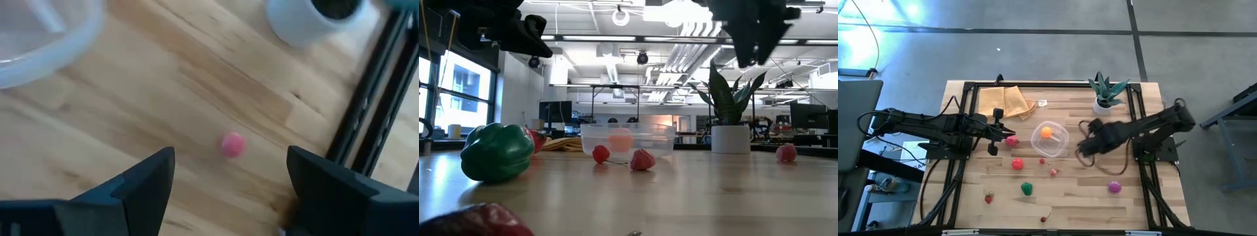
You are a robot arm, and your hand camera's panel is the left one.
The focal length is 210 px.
At what distance from the camera does the small pink toy fruit at column 233, row 144 appear in inches? A rough figure will do. Format: JSON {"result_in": 11}
